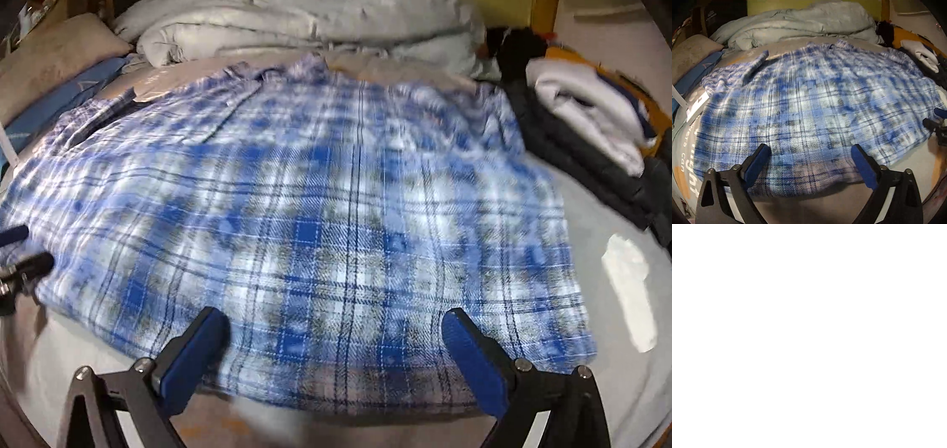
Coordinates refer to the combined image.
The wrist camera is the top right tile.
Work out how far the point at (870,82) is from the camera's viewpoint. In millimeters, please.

The camera is 180 mm from the point at (870,82).

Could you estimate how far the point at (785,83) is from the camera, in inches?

That's 7.6 in.

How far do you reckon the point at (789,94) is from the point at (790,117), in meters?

0.049 m or so.

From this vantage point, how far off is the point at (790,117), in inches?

Looks like 5.6 in.

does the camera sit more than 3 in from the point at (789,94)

yes

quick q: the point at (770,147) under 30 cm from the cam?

yes

